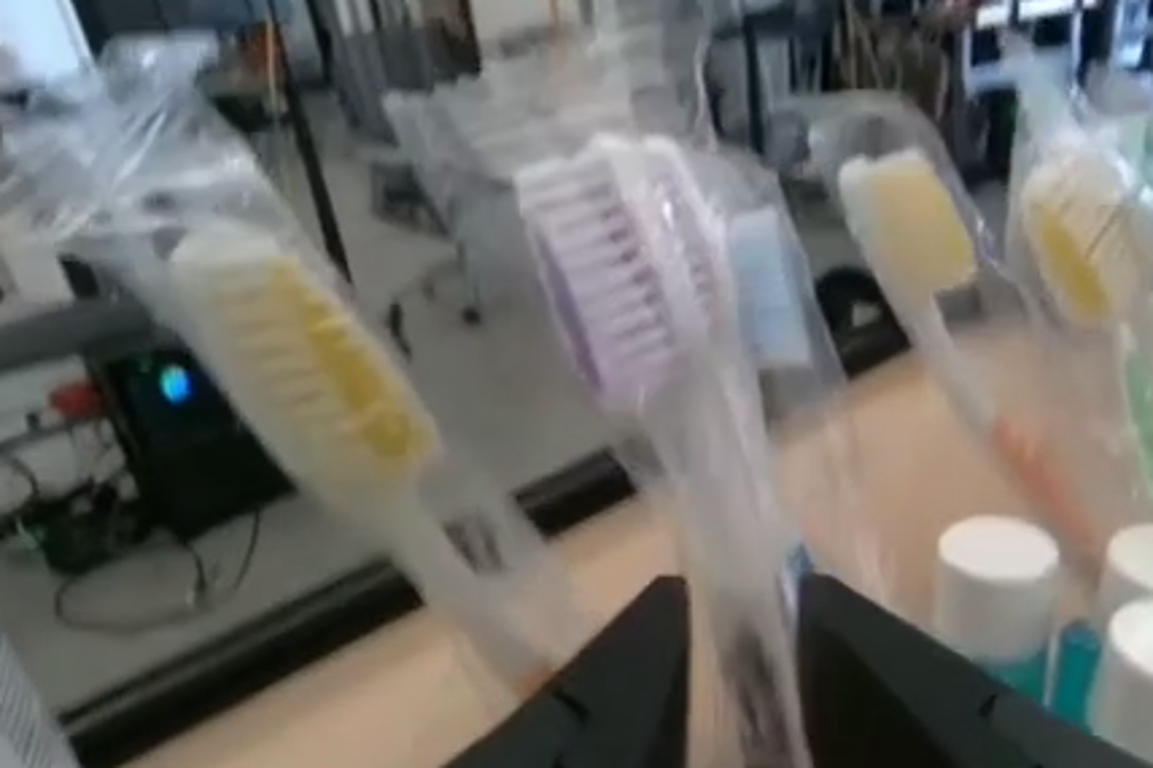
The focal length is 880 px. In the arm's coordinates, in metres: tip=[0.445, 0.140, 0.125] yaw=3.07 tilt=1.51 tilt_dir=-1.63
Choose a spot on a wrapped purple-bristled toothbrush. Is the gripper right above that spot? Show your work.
Wrapped purple-bristled toothbrush: pixel (664, 340)
Where the gripper would land: (737, 615)
Error right in the picture ≈ -0.007 m
Error up in the picture ≈ 0.008 m
Picture right, in the arm's axes = (cos(yaw), sin(yaw)) = (cos(3.07), sin(3.07)) = (-0.997, 0.072)
Picture up, in the arm's axes = (-sin(yaw), cos(yaw)) = (-0.072, -0.997)
Move = error right × picture right + error up × picture up = -0.007 × (-0.997, 0.072) + 0.008 × (-0.072, -0.997) = (0.006, -0.008) m
New position = tip + move = (0.445, 0.140) + (0.006, -0.008) = (0.451, 0.132) m
Distance to move = √(0.006² + (-0.008)²) = 0.010 m
Lined up (within 0.02 m)? 0.010 < 0.02, so yes
